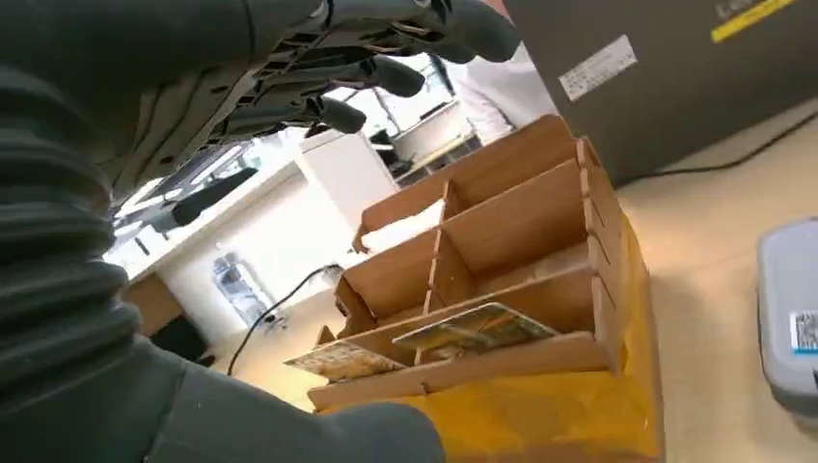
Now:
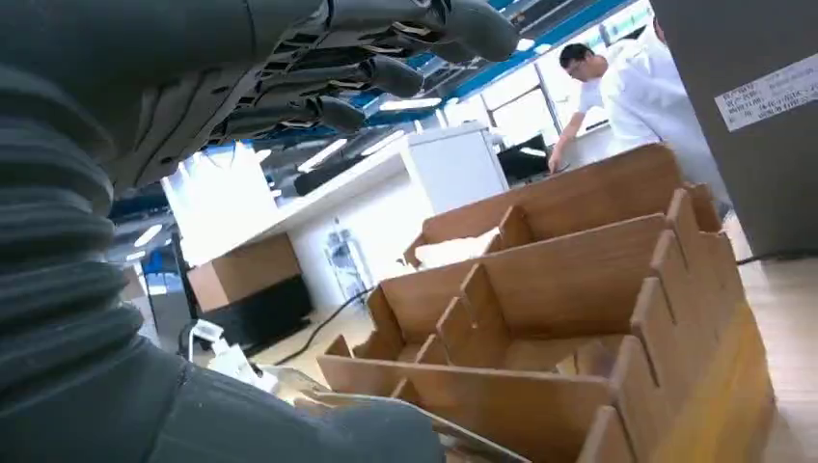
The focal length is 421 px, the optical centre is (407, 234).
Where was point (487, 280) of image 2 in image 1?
[450, 240]
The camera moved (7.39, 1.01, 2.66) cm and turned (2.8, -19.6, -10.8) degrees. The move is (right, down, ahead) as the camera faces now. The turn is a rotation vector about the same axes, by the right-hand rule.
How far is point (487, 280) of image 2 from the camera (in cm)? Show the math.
Match in image 1: (450, 240)
Lens distortion: small
Corrected for the turn = (450, 240) rotated by (-2.8, 19.6, 10.8) degrees = (602, 286)
Shift in x = 602 - 487 = 115 px
Pixels from centre = 602 - 407 = 195 px
Depth = (focal length * move right - pixels from centre * move ahead) / shift = (421 * 7.39 - 195 * 2.66) / 115 = (3111.19 - 518.7) / 115 = 2592.49 / 115 = 22.5 cm
